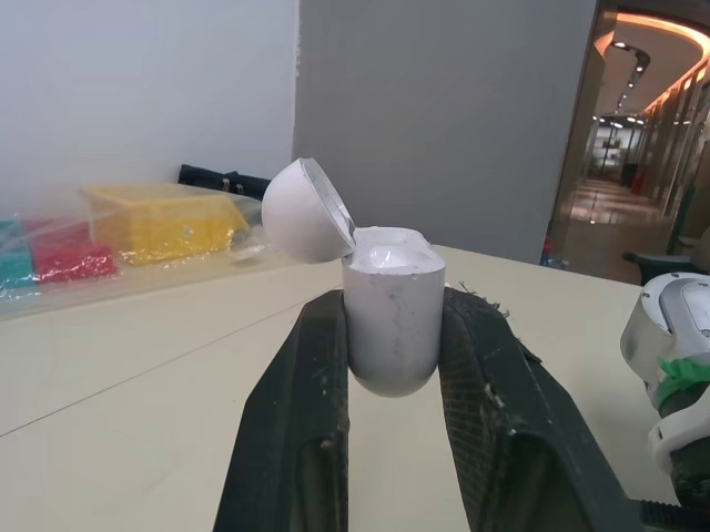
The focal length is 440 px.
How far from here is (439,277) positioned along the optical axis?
82 mm

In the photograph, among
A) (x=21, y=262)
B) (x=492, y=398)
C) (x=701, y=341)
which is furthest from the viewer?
(x=21, y=262)

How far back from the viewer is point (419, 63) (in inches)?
33.72

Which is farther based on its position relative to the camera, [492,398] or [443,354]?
[443,354]

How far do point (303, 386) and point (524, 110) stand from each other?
2.910 feet

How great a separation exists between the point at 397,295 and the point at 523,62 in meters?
0.881

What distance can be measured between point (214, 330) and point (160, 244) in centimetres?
18.0

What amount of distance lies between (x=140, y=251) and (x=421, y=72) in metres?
0.651

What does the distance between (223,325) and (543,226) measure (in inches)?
28.00

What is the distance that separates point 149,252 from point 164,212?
4.8cm

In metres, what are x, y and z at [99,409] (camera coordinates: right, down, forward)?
(-0.151, 0.083, 0.249)

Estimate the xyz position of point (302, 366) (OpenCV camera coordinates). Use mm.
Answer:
(-9, 16, 69)

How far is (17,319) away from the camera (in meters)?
0.353

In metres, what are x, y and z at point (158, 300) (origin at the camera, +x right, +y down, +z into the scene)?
(-0.194, 0.033, 0.417)

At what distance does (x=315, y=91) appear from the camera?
0.931 metres

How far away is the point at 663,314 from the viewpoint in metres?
0.199

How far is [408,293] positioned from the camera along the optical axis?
80 millimetres

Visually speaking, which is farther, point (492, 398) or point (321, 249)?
point (321, 249)

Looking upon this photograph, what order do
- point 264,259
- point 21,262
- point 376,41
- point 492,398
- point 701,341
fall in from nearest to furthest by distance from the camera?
point 492,398 → point 701,341 → point 21,262 → point 264,259 → point 376,41

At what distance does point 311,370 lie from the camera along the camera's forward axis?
0.221 ft

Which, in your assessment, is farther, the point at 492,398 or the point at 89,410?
the point at 89,410

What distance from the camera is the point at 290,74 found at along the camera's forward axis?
867 millimetres

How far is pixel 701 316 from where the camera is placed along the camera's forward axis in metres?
0.188
